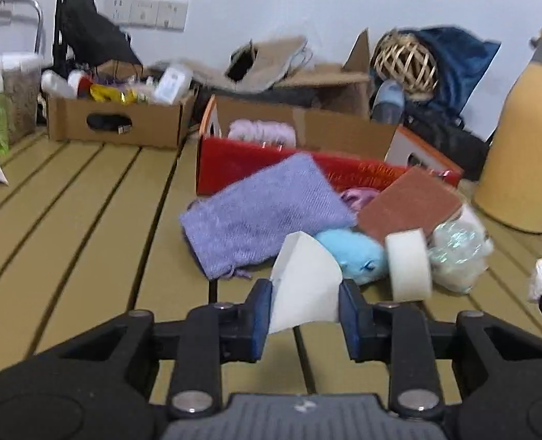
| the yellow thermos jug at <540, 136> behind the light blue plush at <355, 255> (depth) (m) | 0.129 |
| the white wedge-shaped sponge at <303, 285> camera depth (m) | 0.146 |
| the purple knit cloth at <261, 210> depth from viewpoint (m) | 0.326 |
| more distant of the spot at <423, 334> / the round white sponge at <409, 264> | round white sponge at <409, 264> |
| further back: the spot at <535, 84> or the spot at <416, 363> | spot at <535, 84> |
